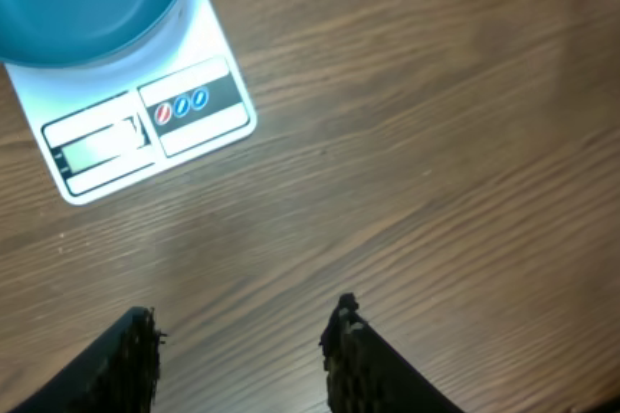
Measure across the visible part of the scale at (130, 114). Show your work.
Real span ≈ 15.0 cm
Edge pixels: (35, 134), (229, 50)
Apparent span = √((229 − 35)² + (134 − 50)²) = 211 px
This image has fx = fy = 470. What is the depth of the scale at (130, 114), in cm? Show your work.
Depth = focal length × real span ÷ apparent span = 470 × 15.0 ÷ 211 = 33.4 cm
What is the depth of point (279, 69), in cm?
36.7
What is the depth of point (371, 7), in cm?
37.6
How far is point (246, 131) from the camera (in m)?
0.349
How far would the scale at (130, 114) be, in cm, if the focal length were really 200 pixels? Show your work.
Depth = focal length × real span ÷ apparent span = 200 × 15.0 ÷ 211 = 14.2 cm
